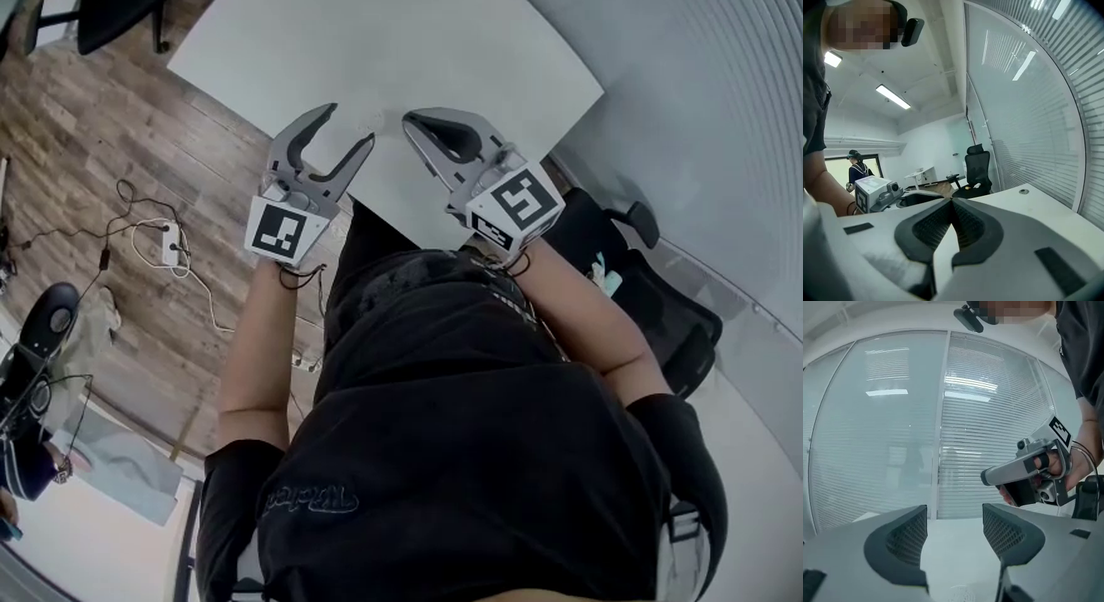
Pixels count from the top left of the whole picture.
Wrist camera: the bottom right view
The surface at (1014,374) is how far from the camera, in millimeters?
761 mm
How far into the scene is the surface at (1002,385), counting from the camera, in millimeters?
714 mm
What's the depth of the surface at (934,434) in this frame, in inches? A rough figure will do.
23 in
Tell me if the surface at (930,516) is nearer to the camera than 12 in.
no
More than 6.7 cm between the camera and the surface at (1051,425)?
yes
